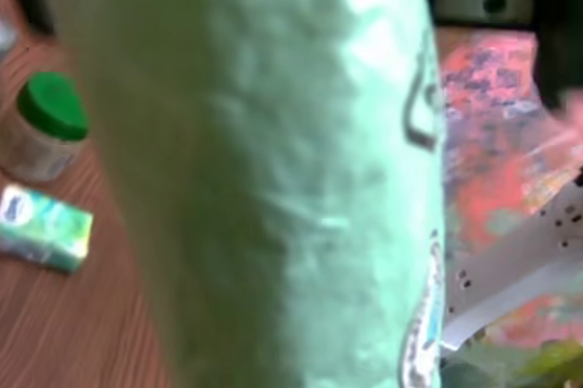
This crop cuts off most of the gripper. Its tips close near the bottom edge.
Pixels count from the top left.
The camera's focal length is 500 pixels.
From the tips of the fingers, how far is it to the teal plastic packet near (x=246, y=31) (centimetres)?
6.8 centimetres.
